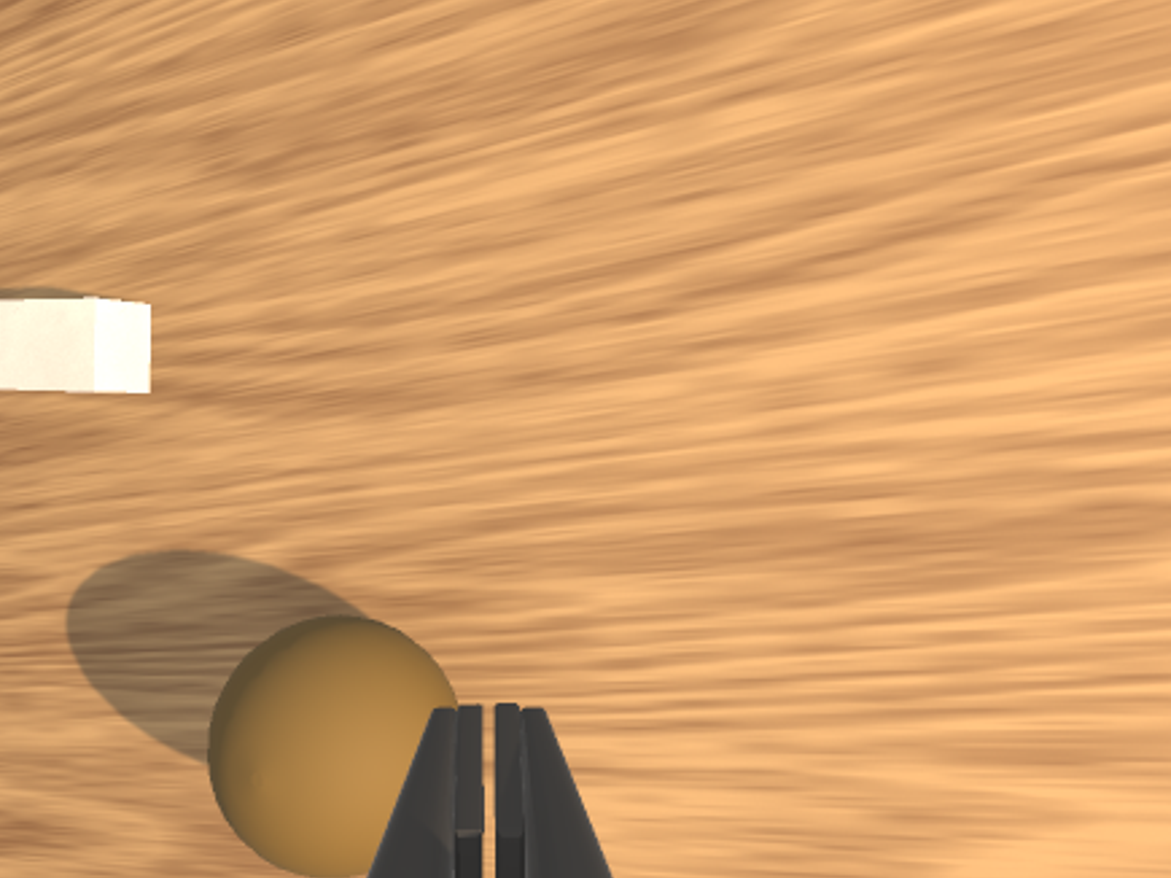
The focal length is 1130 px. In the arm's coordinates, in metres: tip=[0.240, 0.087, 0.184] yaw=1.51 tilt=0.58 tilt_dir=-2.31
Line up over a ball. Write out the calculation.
Ball: pixel (321, 741)
Spot straight below the gripper: (821, 549)
Offset right in the picture ≈ -0.103 m
Offset up in the picture ≈ -0.044 m
Picture right, in the arm's axes = (cos(yaw), sin(yaw)) = (cos(1.51), sin(1.51)) = (0.061, 0.998)
Picture up, in the arm's axes = (-sin(yaw), cos(yaw)) = (-0.998, 0.061)
Move = offset right · picture right + offset up · picture up = -0.103 · (0.061, 0.998) + (-0.044) · (-0.998, 0.061) = (0.038, -0.105) m
Target = tip + move = (0.240, 0.087) + (0.038, -0.105) = (0.278, -0.018) m
Distance to move = √(0.038² + (-0.105)²) = 0.112 m
Lined up to begin with (within 0.02 m)? 0.112 ≥ 0.02, so no
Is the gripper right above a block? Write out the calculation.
Block: pixel (71, 346)
Spot straight below the gripper: (821, 549)
Offset right in the picture ≈ -0.224 m
Offset up in the picture ≈ 0.055 m
Picture right, in the arm's axes = (cos(yaw), sin(yaw)) = (cos(1.51), sin(1.51)) = (0.061, 0.998)
Picture up, in the arm's axes = (-sin(yaw), cos(yaw)) = (-0.998, 0.061)
Move = offset right · picture right + offset up · picture up = -0.224 · (0.061, 0.998) + 0.055 · (-0.998, 0.061) = (-0.069, -0.220) m
Target = tip + move = (0.240, 0.087) + (-0.069, -0.220) = (0.171, -0.133) m
Distance to move = √((-0.069)² + (-0.220)²) = 0.231 m
Lined up (within 0.02 m)? 0.231 ≥ 0.02, so no
